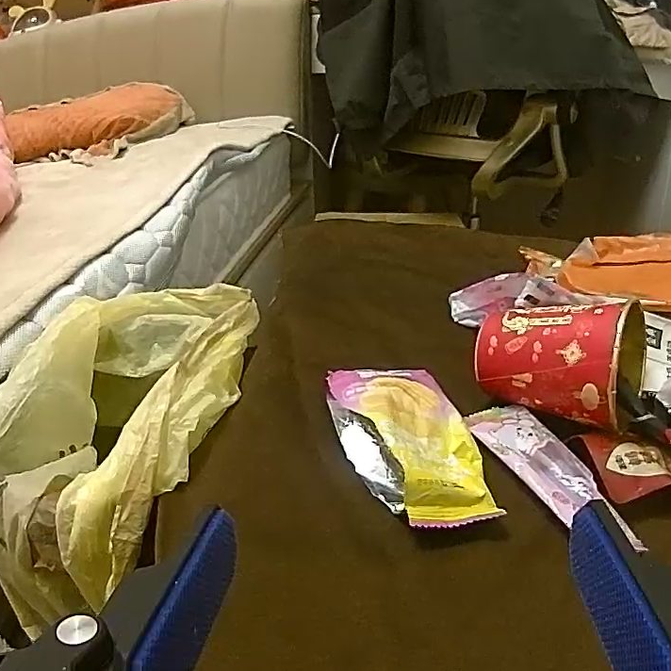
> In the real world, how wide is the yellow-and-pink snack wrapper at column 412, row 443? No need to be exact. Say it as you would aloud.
Six centimetres.
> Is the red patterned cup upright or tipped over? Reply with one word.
Tipped
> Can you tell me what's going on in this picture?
A gripper with blue-padded fingers faces a brown surface scattered with snack wrappers and a red paper cup, with a yellowish plastic bag to the left and a bed and a chair in the background.
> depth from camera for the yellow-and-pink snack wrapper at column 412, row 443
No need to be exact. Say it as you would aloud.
Twenty-seven centimetres.
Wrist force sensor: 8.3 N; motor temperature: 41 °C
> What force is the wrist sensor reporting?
8.3 N
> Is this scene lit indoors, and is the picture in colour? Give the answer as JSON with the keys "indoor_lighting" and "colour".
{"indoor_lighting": true, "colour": true}
